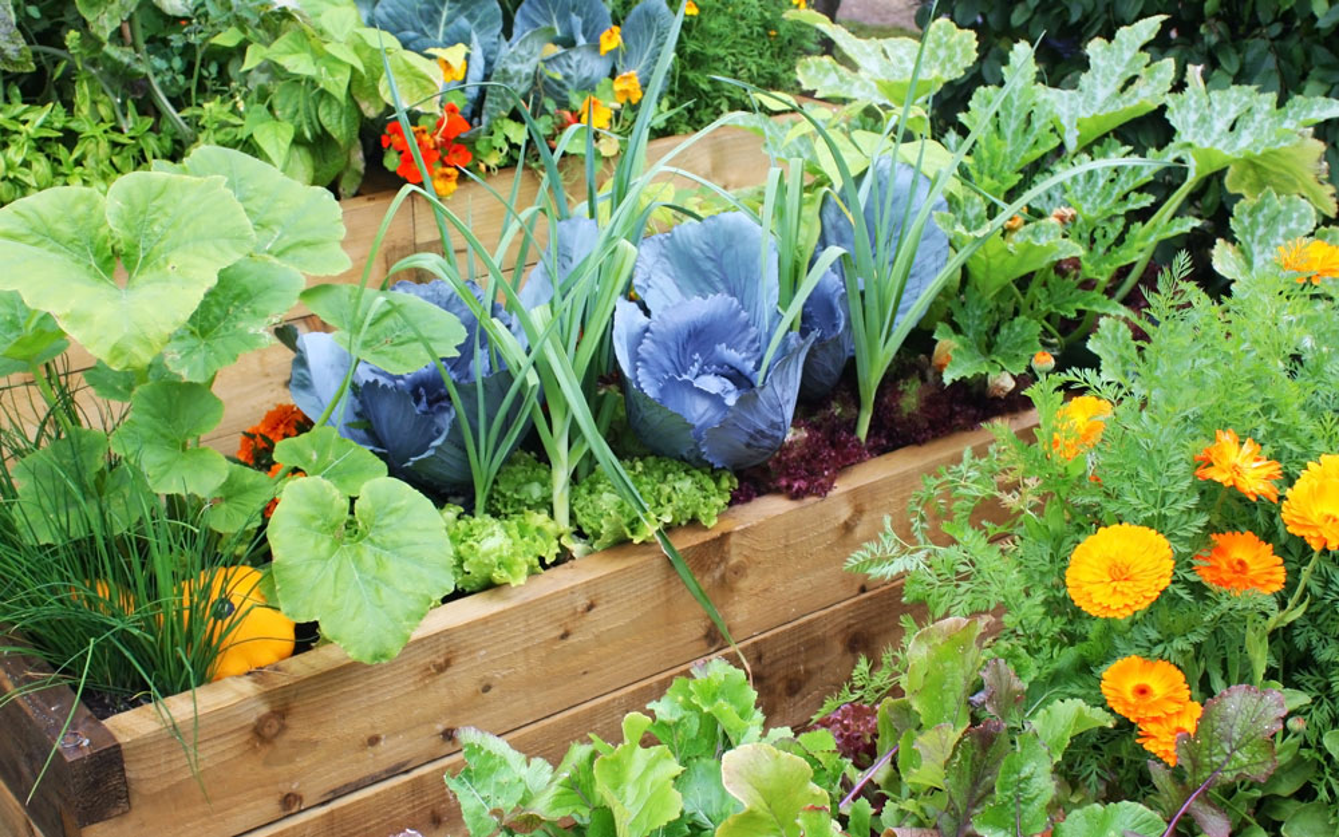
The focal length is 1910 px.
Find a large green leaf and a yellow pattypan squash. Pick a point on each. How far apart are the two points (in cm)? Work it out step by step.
Large green leaf: pixel (359, 563), depth ~ 218.0 cm
Yellow pattypan squash: pixel (241, 620), depth ~ 228.7 cm
Offset across the image ~ 17.7 cm
Depth offset = 228.7 - 218.0 = 10.7 cm
Distance = sqrt(offset across the image**2 + depth offset**2) = sqrt(17.7**2 + 10.7**2) = 20.7 cm
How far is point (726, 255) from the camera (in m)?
2.634
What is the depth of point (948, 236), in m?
2.735
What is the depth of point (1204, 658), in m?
1.934
